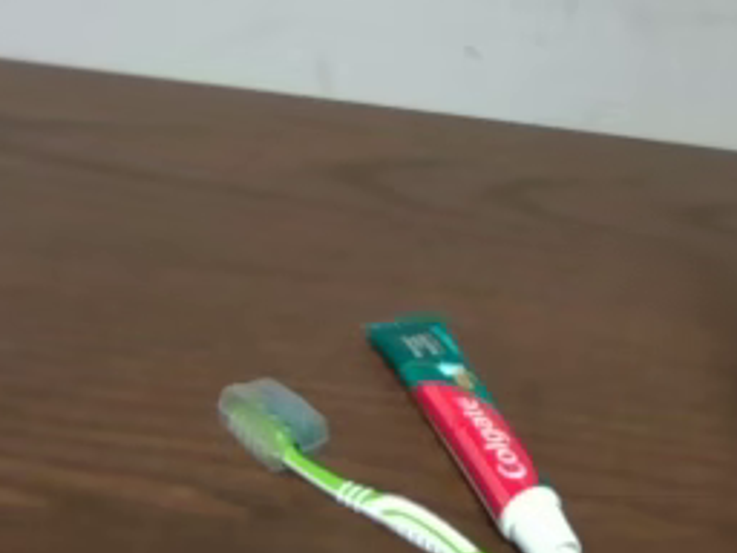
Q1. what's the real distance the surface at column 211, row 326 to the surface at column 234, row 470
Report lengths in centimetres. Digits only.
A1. 8.6

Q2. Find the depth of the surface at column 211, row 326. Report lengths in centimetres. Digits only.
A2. 41.0

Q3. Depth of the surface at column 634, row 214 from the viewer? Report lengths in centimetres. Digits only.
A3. 51.4

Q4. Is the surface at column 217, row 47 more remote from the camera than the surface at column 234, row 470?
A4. Yes

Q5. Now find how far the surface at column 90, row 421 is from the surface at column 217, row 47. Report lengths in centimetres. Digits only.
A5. 31.1

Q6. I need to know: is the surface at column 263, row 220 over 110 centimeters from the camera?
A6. No

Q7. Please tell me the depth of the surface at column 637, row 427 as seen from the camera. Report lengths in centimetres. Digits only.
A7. 36.2

